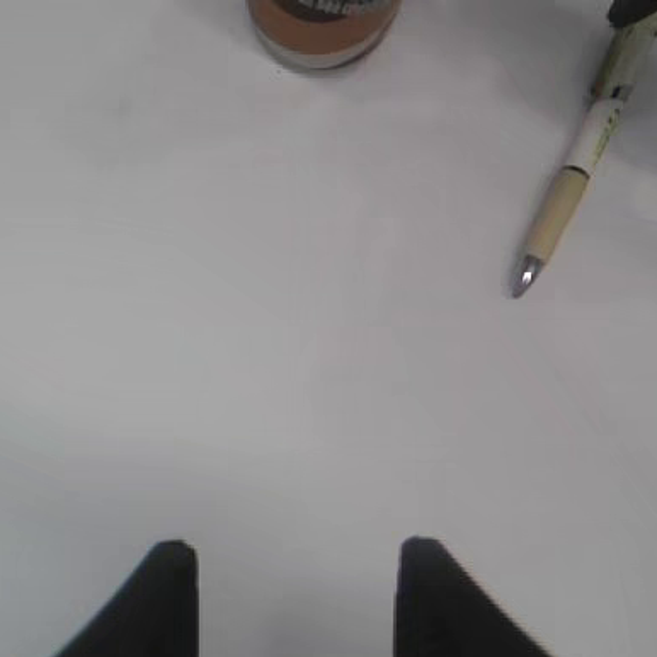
[request] My camera shows the beige pen; should I move up or down in this frame to point straight at it? Tell me briefly.
[reply] Move up in the image.
[request] gripper to the beige pen: go left or go right? Tell me briefly.
[reply] Right.
[request] Along the approach direction, how far must the gripper still advance to reach the beige pen? Tell me briefly.
[reply] 259 millimetres in the pointing direction.
